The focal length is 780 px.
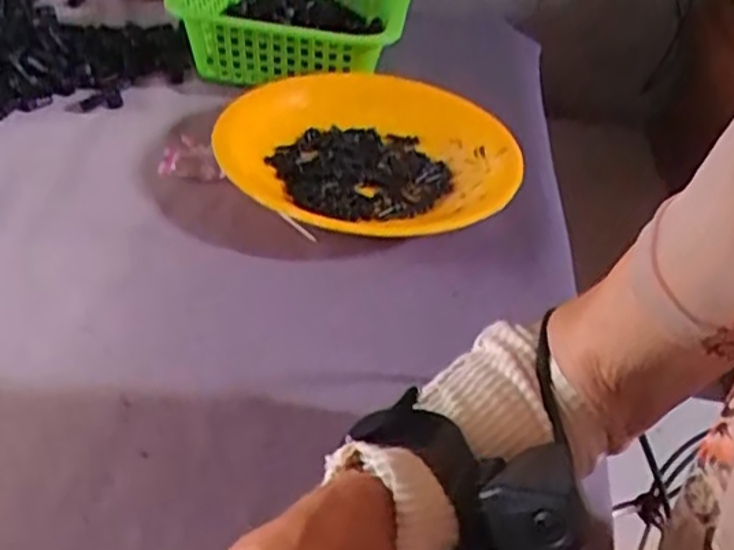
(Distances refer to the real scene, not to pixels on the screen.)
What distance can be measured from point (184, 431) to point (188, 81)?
1.433 ft

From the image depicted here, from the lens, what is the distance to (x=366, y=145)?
69.5cm

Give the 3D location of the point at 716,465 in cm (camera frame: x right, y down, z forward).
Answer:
(12.9, 7.0, 28.8)

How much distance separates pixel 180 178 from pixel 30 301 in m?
0.182

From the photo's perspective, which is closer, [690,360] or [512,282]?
[690,360]

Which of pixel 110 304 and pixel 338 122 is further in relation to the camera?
pixel 338 122

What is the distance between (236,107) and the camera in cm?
65.4

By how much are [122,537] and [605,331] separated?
0.845ft

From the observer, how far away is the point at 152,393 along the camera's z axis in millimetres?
458

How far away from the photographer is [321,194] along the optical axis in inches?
24.74

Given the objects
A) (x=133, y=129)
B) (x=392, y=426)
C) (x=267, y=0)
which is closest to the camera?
(x=392, y=426)

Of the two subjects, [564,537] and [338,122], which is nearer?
[564,537]

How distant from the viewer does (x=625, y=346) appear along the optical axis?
315 mm

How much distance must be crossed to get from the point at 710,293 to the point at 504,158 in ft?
1.220

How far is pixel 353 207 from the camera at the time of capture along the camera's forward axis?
620mm

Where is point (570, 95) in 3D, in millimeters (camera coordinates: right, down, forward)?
(438, -388, 1682)

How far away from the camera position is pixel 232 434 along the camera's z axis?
0.446m

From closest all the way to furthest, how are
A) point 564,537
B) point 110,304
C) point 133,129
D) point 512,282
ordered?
point 564,537
point 110,304
point 512,282
point 133,129

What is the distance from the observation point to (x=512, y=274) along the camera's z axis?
2.007ft

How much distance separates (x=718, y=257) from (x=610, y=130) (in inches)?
62.09

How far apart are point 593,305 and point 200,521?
0.230 metres

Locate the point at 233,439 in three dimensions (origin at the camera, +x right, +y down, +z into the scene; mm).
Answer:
(-76, 94, 444)

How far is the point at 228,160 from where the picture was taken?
62.1cm
